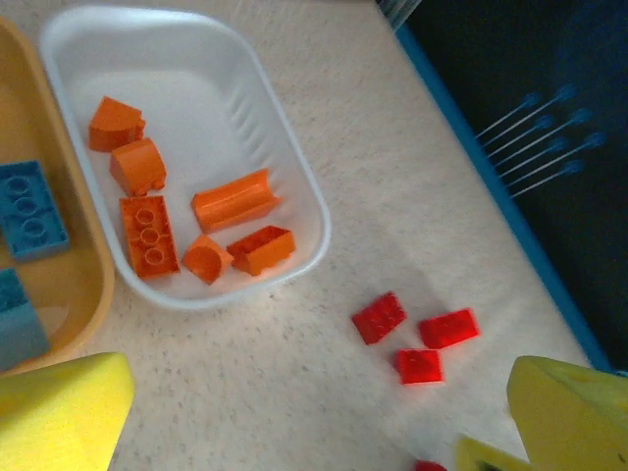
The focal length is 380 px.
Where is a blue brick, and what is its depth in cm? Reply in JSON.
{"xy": [31, 223], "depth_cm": 24.6}
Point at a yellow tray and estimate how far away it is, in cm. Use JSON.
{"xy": [69, 285], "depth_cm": 26.0}
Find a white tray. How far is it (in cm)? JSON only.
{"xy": [180, 66], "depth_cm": 35.8}
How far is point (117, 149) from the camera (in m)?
0.282
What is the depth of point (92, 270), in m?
0.243
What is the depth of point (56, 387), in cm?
7.2
